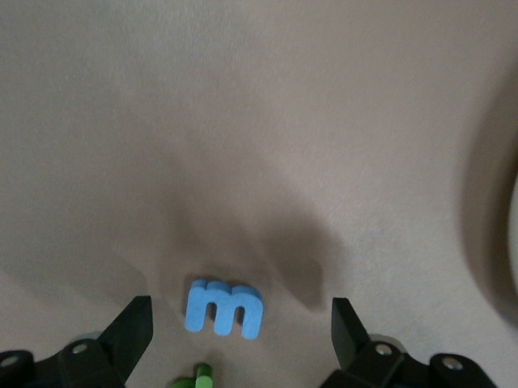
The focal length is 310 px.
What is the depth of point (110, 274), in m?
0.151
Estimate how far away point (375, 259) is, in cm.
15.6
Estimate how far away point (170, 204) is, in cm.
14.6
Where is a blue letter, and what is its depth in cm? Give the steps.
Position in the image: (227, 298)
Edge pixels: (221, 335), (228, 284)
Apparent size = √((228 − 221)² + (335 − 284)²) = 51 px
Actual size ≈ 2.4 cm
Distance = focal length × actual size ÷ apparent size = 310 × 2.4 ÷ 51 = 14.6 cm
